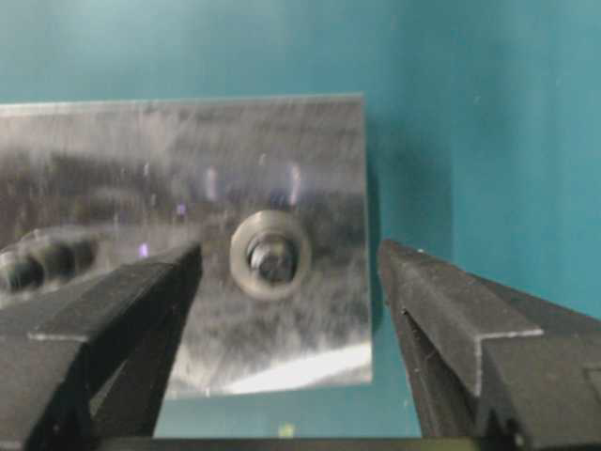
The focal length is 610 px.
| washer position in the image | x=270, y=256 |
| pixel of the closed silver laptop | Closed silver laptop not found. |
